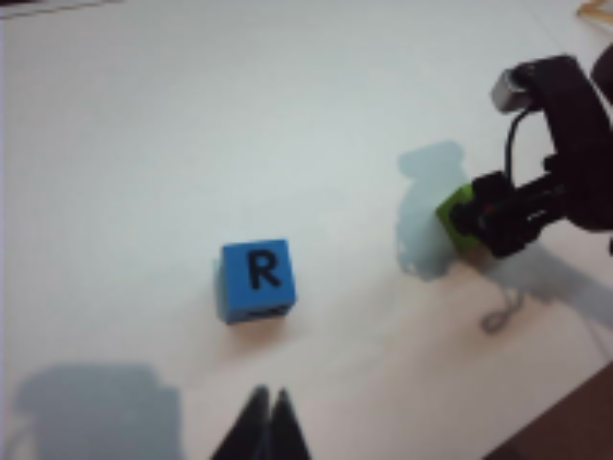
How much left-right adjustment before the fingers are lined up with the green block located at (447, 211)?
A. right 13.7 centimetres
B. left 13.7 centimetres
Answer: A.
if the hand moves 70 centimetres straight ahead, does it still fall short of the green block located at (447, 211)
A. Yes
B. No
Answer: B.
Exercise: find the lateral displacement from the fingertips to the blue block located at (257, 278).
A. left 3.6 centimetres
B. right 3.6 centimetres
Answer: A.
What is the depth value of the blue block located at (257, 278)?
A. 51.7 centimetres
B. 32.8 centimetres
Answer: B.
